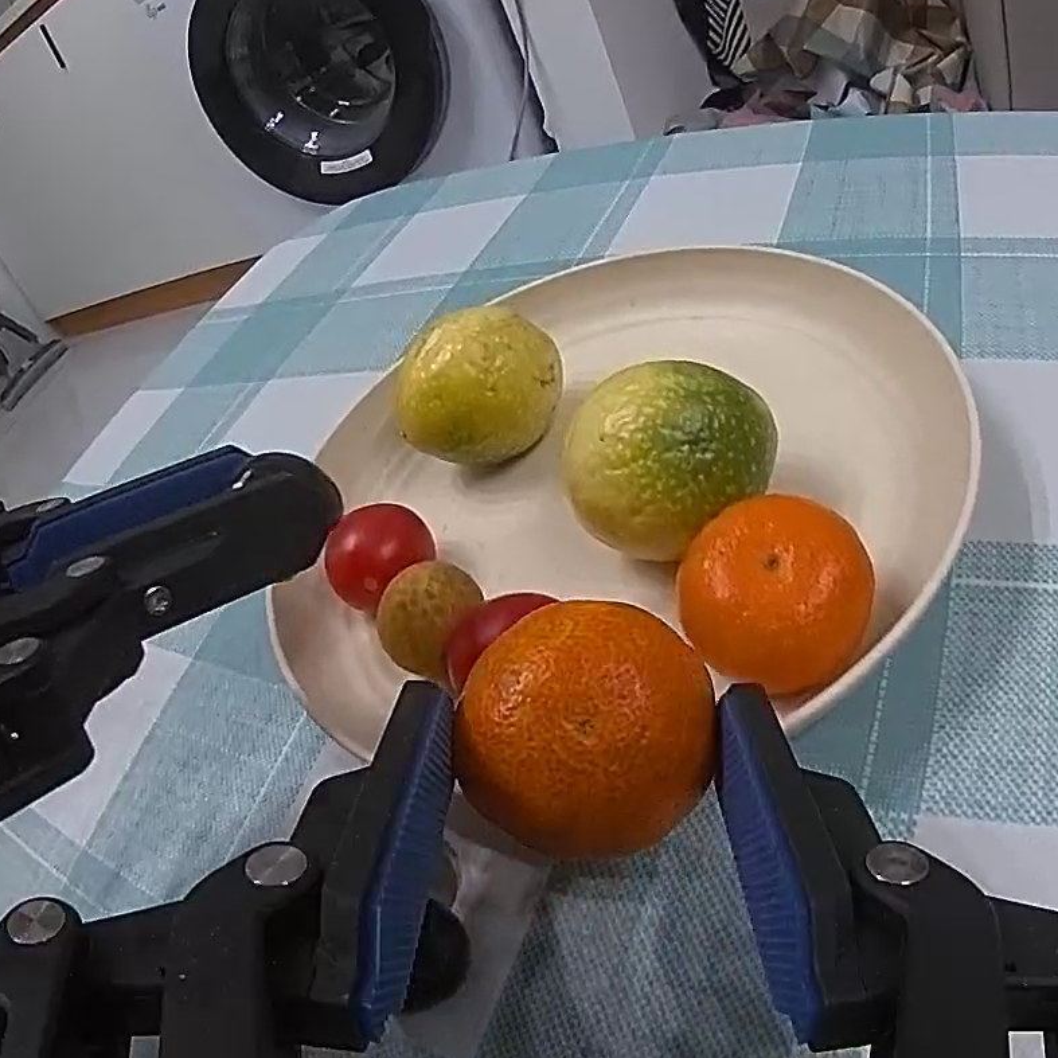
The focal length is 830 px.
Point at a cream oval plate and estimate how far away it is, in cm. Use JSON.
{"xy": [861, 383], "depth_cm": 22.6}
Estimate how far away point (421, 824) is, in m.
0.096
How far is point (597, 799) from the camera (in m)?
0.110
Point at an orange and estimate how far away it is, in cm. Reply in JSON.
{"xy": [584, 722], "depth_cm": 11.1}
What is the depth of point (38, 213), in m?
1.679
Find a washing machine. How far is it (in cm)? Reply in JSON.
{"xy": [397, 31], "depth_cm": 100.0}
